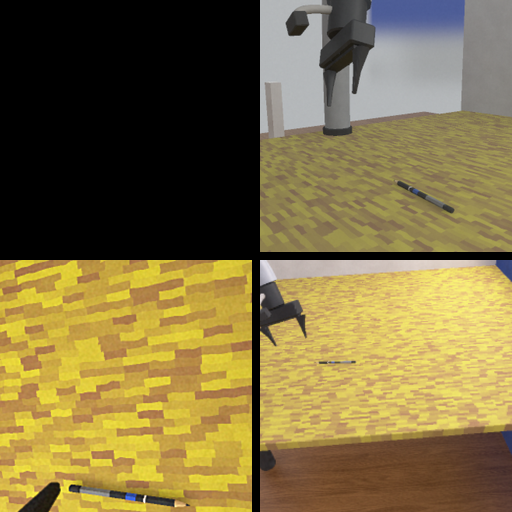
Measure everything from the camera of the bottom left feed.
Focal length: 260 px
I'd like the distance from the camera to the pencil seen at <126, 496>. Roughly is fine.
roughly 289 millimetres

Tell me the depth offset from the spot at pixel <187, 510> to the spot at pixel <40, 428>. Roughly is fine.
roughly 83 millimetres

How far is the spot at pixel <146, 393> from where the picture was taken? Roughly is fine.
roughly 280 millimetres

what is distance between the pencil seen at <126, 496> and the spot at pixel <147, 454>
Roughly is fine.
roughly 52 millimetres

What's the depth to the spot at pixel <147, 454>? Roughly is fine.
roughly 283 millimetres

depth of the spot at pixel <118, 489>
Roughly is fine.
roughly 302 millimetres

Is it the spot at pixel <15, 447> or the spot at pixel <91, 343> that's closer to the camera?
the spot at pixel <91, 343>

